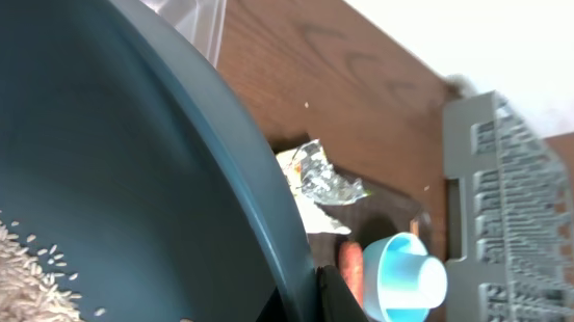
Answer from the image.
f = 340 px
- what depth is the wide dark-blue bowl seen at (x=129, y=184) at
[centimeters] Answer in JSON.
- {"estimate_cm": 12.9}
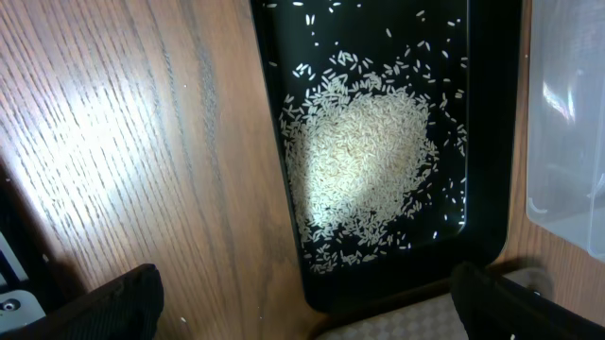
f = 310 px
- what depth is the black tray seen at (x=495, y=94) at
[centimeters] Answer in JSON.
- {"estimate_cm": 24.8}
